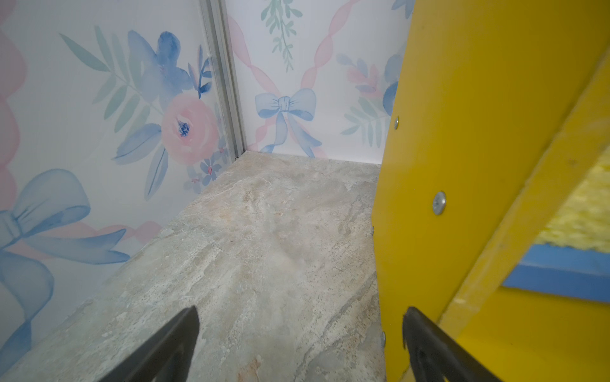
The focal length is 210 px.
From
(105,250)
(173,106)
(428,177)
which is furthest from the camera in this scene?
(173,106)

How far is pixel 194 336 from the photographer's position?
0.091 meters

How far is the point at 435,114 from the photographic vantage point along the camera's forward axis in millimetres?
119

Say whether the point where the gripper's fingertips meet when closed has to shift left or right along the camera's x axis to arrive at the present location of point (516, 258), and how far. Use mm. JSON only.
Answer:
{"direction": "right", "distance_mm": 72}

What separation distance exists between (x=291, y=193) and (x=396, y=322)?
251mm

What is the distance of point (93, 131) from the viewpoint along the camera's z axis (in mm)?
258

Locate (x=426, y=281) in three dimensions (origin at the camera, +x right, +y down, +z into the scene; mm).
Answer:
(66, 41, 111)

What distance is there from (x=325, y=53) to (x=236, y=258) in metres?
0.380

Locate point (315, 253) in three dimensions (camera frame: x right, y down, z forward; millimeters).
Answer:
(19, 66, 264)

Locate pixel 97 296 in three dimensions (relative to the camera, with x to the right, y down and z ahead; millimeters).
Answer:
(-215, 99, 226)

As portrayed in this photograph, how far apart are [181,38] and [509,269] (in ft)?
1.590

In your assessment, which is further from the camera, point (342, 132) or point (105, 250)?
point (342, 132)

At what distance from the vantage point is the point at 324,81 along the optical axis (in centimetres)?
43.3

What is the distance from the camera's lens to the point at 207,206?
344mm

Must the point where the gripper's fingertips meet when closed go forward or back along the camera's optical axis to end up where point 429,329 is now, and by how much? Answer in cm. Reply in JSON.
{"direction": "back", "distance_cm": 1.7}

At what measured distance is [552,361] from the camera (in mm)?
161

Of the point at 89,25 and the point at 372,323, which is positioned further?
the point at 89,25

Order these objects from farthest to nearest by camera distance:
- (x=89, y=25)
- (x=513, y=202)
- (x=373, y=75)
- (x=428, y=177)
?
(x=373, y=75) > (x=89, y=25) > (x=428, y=177) > (x=513, y=202)

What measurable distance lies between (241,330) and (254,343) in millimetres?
17

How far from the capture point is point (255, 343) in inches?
7.34

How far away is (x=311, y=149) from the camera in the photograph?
20.18 inches

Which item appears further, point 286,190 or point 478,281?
point 286,190

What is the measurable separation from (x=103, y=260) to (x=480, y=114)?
0.402 m

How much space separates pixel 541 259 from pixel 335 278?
0.591 feet

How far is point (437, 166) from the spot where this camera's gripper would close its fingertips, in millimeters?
98

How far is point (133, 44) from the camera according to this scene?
0.292 m

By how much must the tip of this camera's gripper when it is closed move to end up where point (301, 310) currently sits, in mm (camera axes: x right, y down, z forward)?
(2, 53, 114)
